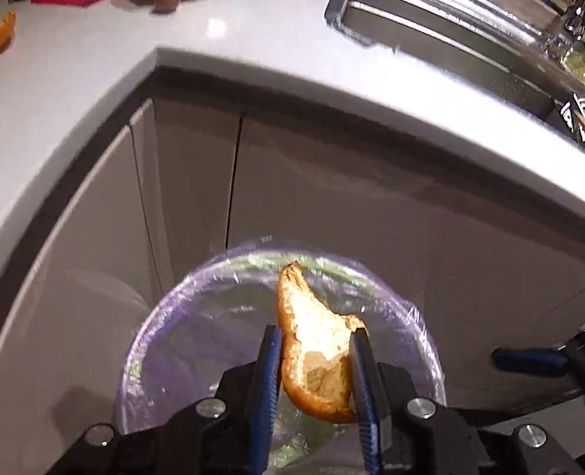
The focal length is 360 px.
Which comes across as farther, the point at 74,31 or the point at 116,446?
the point at 74,31

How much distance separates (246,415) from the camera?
75 mm

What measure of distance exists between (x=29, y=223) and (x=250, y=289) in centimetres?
19.3

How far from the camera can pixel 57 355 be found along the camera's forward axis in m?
0.205

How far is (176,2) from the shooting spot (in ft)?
0.832

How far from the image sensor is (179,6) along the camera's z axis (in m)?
0.269

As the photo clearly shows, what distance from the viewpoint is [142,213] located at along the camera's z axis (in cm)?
33.1

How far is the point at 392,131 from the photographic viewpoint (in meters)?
0.253

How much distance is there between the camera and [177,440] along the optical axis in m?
0.064

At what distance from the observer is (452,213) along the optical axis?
1.006 feet

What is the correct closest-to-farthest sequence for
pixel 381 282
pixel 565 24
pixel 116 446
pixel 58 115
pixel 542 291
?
pixel 116 446 < pixel 58 115 < pixel 381 282 < pixel 542 291 < pixel 565 24

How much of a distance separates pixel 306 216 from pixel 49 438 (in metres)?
0.301

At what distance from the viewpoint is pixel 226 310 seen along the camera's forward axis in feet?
1.025

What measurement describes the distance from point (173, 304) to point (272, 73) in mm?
189

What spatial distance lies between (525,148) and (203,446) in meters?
0.309

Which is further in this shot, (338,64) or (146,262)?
(146,262)

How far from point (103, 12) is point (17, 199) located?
22.2cm

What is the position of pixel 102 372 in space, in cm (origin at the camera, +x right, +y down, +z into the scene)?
(-18.0, 12.4, 29.1)

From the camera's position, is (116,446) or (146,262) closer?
(116,446)

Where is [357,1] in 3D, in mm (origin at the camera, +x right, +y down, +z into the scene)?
(112, -435, 559)

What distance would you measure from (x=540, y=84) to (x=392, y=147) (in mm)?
591

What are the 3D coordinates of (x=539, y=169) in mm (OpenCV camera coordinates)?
(199, -58, 242)

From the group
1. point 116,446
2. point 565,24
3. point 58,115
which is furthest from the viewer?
point 565,24
